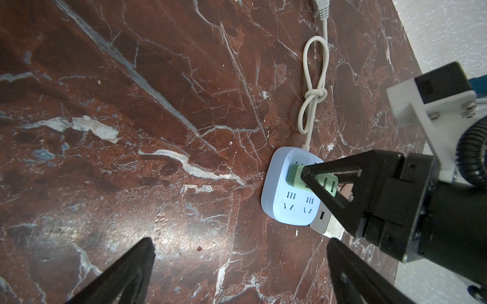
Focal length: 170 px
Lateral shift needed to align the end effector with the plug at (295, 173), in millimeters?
66 millimeters to the right, approximately.
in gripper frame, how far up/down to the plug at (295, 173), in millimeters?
The TCP, moving up or down in the gripper's own frame to center on the plug at (295, 173), needs to go 28 millimeters down.
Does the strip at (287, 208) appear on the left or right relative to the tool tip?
From what I can see, right.
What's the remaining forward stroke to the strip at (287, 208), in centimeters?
About 10.9 centimeters, forward only.
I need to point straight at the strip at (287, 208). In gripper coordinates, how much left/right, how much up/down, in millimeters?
Move 62 millimeters to the right and 76 millimeters down.
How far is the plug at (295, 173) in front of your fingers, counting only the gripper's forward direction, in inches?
4.4 inches in the pointing direction.
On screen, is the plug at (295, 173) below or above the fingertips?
The plug at (295, 173) appears above the fingertips in the picture.
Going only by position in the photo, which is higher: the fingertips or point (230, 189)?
Point (230, 189) is higher in the photo.
